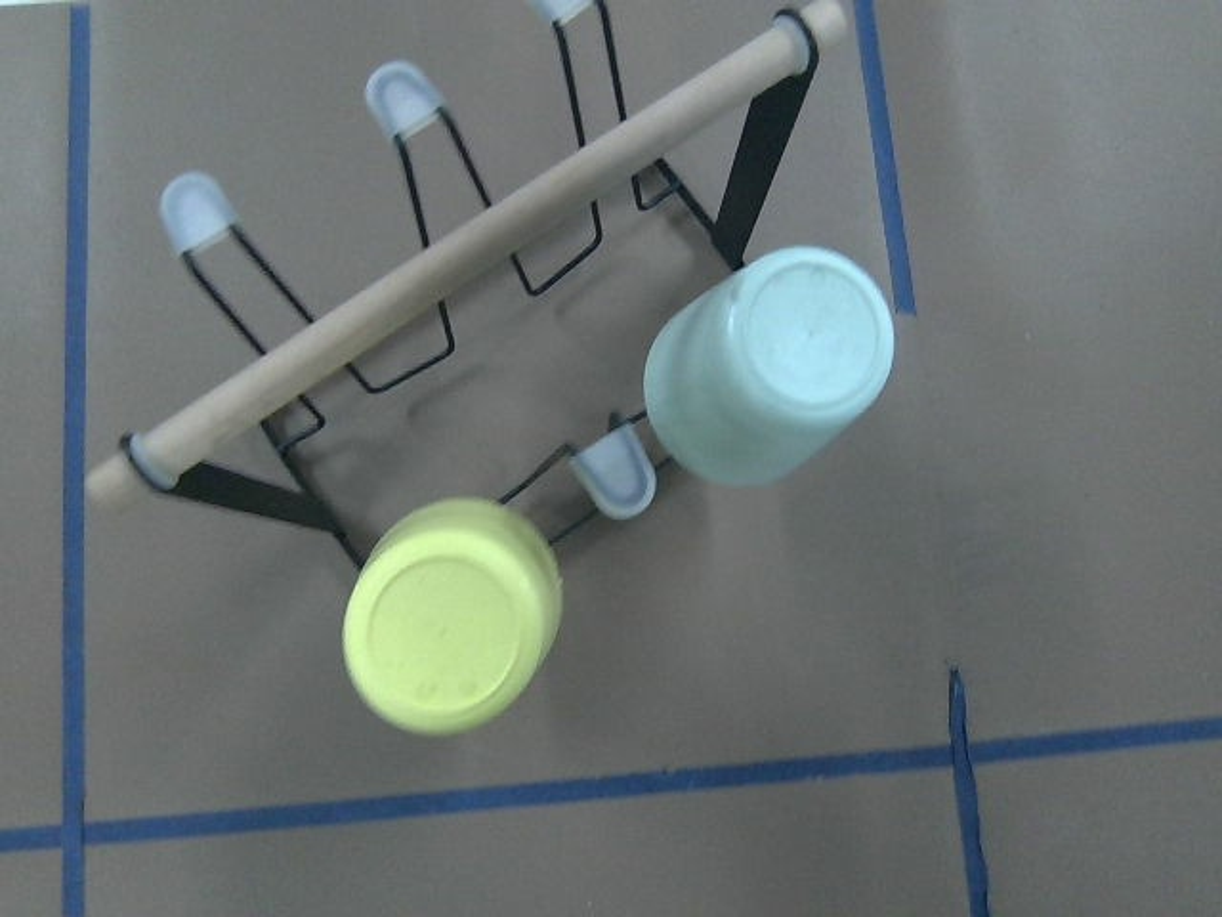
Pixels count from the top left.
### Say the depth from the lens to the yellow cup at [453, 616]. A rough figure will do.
~258 mm.

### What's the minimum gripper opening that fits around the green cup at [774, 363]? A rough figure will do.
~64 mm.

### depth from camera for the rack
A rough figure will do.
~259 mm.

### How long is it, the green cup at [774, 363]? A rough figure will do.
~97 mm.

